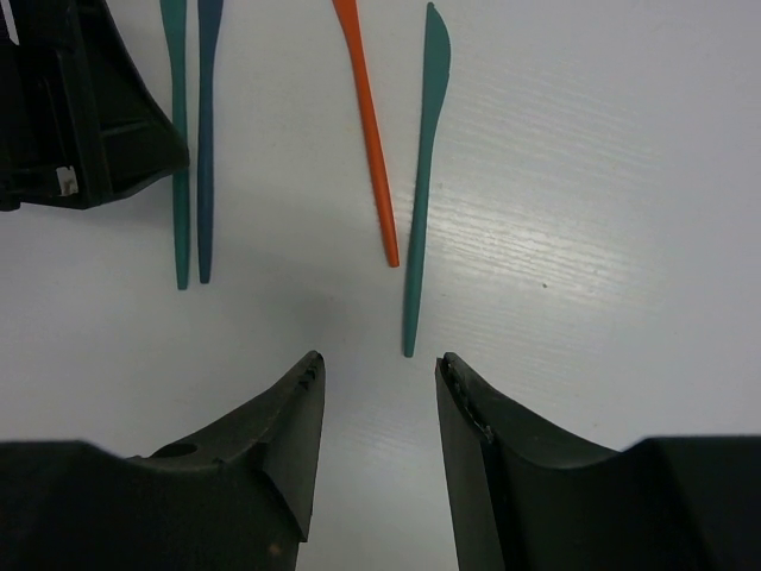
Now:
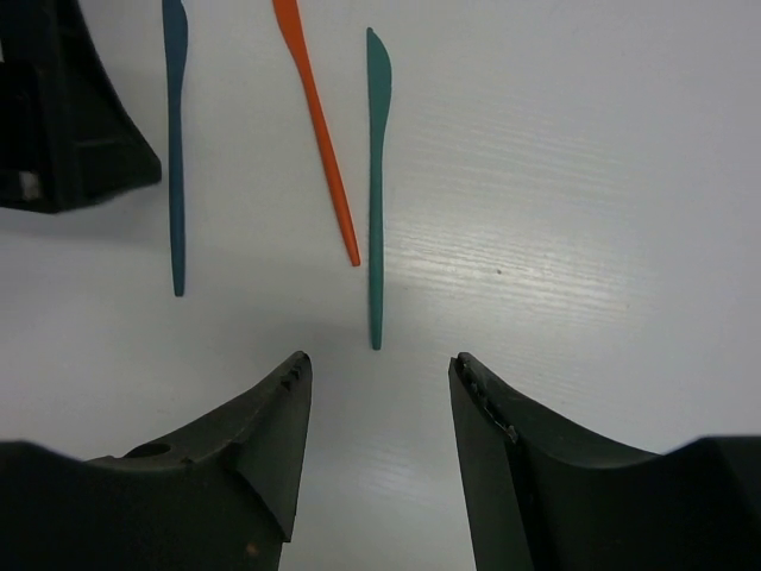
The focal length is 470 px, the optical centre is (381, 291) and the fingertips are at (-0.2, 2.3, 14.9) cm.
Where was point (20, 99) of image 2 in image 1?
[41, 87]
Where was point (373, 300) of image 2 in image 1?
[409, 305]
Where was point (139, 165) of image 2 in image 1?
[167, 153]
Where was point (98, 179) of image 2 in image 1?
[124, 167]
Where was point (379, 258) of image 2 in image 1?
[420, 262]
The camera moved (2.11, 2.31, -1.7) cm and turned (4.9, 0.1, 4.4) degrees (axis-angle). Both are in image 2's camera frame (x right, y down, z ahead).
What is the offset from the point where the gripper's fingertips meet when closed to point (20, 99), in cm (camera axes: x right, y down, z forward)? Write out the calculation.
Same point in image 1: (41, 87)
Lens distortion: small
Without the rotation = (41, 87) rotated by (-4.9, -0.1, -4.4) degrees = (37, 158)
Parallax in y = 158 − 99 = 59 px
Pixels from centre = 158 − 291 = -133 px
Depth = (focal length × move down − pixels from centre × move ahead) ÷ parallax = (470 × 2.31 − (-133) × (-1.7)) ÷ 59 = (1085.7 − 226.1) ÷ 59 = 859.6 ÷ 59 = 14.6 cm
Right of the camera ≈ -11.3 cm
Down from the camera ≈ -6.1 cm
Offset = (right, down, depth) − fingertips = (-11.3, -6.1, 14.6) − (-0.2, 2.3, 14.9) = (-11.1, -8.4, -0.3) cm
Between the fingers? no
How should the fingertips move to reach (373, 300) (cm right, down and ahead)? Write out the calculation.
Same point in image 1: (409, 305)
Lens distortion: small
Without the rotation = (409, 305) rotated by (-4.9, -0.1, -4.4) degrees = (411, 343)
Parallax in y = 343 − 300 = 43 px
Pixels from centre = 343 − 291 = 52 px
Depth = (focal length × move down − pixels from centre × move ahead) ÷ parallax = (470 × 2.31 − 52 × (-1.7)) ÷ 43 = (1085.7 − (-88.4)) ÷ 43 = 1174.1 ÷ 43 = 27.3 cm
Right of the camera = (x − centre x) × depth ÷ focal length = (373 − 381) × 27.3 ÷ 470 = -0.5 cm
Down from the camera = (y − centre y) × depth ÷ focal length = (300 − 291) × 27.3 ÷ 470 = 0.5 cm
Offset = (right, down, depth) − fingertips = (-0.5, 0.5, 27.3) − (-0.2, 2.3, 14.9) = (-0.3, -1.8, 12.4) cm
Between the fingers? no
